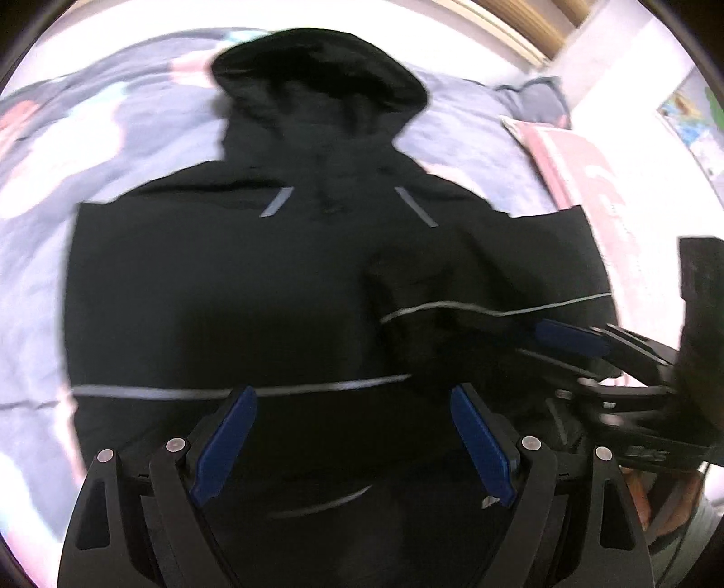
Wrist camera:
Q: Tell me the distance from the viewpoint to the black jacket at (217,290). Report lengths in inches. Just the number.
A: 7.2
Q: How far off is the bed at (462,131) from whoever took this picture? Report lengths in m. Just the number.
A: 0.431
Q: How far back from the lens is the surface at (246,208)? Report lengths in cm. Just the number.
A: 21.2
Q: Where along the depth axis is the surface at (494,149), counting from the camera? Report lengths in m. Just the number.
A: 0.449
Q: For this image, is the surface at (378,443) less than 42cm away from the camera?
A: Yep
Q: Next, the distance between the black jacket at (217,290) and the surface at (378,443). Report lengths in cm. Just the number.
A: 15.7
